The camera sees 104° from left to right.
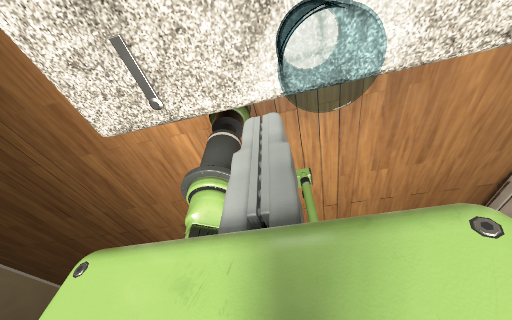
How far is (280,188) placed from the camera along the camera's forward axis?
73 mm

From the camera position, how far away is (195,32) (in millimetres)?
295

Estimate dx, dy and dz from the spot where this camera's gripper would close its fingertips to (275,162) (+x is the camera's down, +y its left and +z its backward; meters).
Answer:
(0.032, -0.001, 0.058)

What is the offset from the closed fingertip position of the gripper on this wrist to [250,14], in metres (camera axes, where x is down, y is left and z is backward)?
(-0.169, 0.015, -0.137)

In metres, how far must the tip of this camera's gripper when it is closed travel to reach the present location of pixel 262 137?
0.04

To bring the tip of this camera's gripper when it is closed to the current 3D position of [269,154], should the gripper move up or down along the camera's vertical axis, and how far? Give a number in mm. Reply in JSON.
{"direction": "down", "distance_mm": 29}

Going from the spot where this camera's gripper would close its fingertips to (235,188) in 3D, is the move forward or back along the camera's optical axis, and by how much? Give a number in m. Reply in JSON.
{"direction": "back", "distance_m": 0.063}

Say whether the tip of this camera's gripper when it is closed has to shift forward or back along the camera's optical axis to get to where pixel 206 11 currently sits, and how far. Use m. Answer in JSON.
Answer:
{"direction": "forward", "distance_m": 0.135}

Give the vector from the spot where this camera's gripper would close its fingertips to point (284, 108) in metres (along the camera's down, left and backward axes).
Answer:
(-0.320, -0.187, -1.241)

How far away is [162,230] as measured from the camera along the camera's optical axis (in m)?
2.52

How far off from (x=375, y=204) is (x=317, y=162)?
933mm

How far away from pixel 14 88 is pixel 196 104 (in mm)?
1762

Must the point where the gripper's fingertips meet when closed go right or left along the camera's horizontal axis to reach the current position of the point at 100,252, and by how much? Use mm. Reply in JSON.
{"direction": "left", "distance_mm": 54}

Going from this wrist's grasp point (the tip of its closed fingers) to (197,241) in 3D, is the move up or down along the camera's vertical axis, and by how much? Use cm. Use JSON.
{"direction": "down", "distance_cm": 5.3}

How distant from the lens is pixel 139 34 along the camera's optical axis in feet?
0.97

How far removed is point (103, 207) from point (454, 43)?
280.2 cm

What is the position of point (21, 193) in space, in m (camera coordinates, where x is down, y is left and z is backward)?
(0.338, 2.365, -2.046)

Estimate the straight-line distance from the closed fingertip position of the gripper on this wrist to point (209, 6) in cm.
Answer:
23.1

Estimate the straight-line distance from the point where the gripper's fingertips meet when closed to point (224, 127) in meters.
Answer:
0.56

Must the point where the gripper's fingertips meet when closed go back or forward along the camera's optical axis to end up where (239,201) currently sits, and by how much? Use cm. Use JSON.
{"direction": "back", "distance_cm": 6.8}
